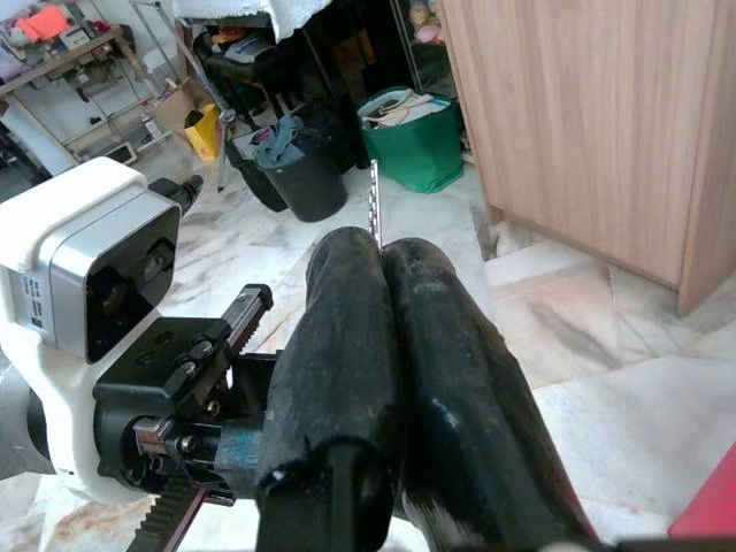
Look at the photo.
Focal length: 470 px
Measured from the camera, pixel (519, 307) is 1127 millimeters away.
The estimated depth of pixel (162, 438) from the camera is 138 millimeters.
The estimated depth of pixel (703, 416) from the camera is 824 millimeters.
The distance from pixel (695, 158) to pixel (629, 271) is 413 millimeters.
